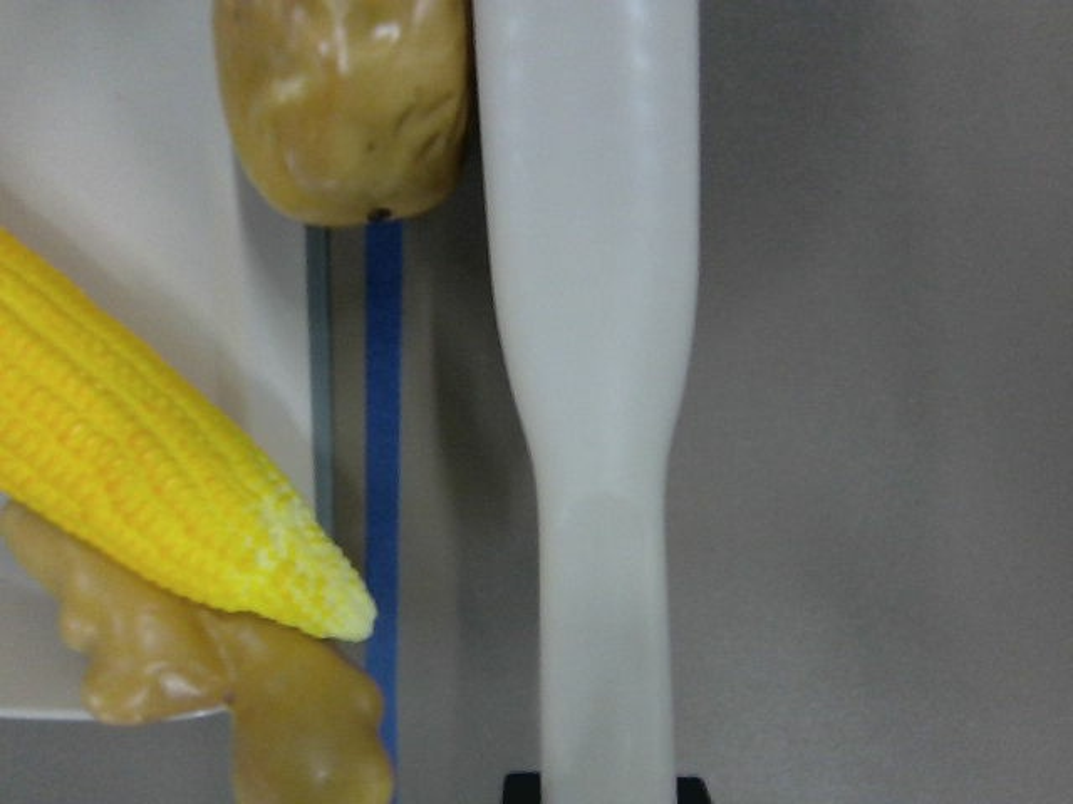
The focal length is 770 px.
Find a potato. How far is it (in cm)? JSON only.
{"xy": [344, 92], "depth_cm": 13.7}
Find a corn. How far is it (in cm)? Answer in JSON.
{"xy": [118, 451], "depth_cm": 17.7}
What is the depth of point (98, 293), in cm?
21.9
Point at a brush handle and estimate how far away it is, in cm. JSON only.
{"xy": [587, 82], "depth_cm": 11.9}
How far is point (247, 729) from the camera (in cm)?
18.8
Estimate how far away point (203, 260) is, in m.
0.212
